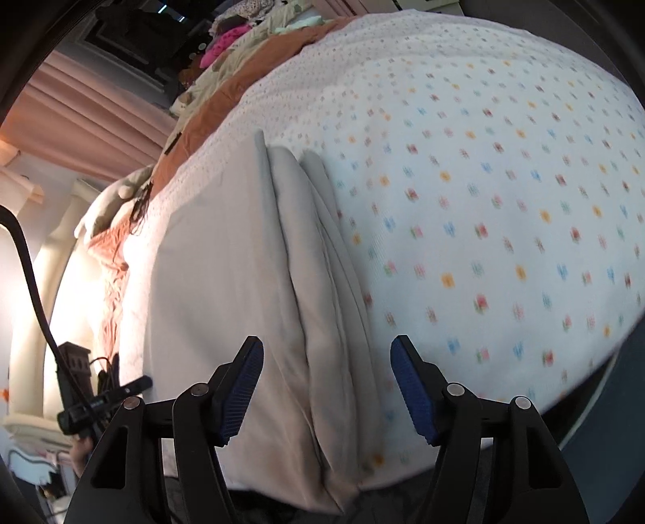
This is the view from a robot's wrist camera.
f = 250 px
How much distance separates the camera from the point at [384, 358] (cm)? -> 14.0 cm
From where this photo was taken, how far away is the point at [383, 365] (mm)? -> 139 mm
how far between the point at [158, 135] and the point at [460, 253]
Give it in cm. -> 185.9 cm
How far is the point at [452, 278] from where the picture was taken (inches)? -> 4.9 in
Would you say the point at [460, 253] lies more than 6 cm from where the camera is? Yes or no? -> Yes
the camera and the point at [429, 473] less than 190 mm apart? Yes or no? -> Yes
